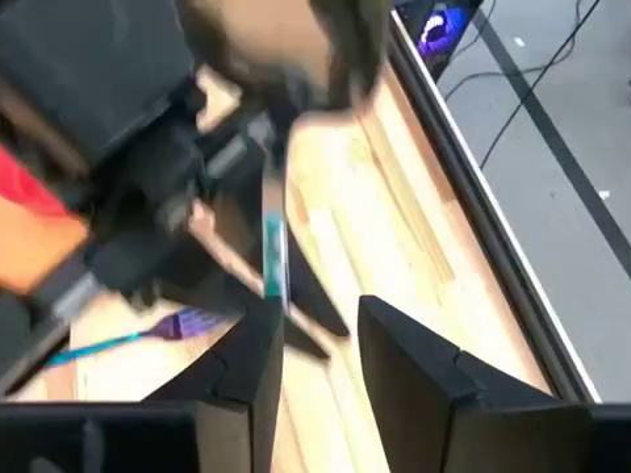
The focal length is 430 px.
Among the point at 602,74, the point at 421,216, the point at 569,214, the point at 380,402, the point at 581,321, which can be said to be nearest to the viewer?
the point at 380,402

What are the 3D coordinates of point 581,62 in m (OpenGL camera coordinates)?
(1.077, 0.706, -1.808)

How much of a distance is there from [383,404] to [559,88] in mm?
1983

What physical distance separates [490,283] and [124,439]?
1.389 feet

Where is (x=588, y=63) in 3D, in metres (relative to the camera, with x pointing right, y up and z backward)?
(1.103, 0.701, -1.809)

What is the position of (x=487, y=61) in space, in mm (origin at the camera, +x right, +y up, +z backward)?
(676, 695, -1743)

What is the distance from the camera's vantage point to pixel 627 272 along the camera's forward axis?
1423 millimetres

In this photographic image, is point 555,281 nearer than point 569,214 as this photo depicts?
Yes

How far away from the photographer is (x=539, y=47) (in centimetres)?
181.6

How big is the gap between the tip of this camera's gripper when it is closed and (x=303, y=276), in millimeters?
58

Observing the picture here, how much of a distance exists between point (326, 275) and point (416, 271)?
3.38 inches

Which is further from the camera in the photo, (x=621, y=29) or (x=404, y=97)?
(x=621, y=29)

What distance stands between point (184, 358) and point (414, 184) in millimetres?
280

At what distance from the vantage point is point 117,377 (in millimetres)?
332

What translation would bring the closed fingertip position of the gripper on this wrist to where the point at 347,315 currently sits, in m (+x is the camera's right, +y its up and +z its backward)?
(0.025, -0.051, -0.272)

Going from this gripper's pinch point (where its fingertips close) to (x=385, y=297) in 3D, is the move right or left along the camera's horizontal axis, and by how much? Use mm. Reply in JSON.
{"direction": "right", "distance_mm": 60}

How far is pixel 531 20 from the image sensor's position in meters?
1.881

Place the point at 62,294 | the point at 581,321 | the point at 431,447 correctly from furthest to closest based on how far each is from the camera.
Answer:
the point at 581,321 > the point at 62,294 > the point at 431,447

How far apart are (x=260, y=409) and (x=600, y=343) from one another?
5.009 feet

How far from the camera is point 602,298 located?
53.88 inches

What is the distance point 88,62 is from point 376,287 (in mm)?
319

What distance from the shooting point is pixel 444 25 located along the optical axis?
99.4 centimetres

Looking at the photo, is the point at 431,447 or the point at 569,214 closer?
the point at 431,447

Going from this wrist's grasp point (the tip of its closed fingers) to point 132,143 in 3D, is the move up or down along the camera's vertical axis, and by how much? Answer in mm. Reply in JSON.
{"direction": "up", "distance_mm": 50}

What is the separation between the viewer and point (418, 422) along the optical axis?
73 mm

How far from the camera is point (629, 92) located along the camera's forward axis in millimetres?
1765

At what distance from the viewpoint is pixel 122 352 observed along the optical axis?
1.117 ft
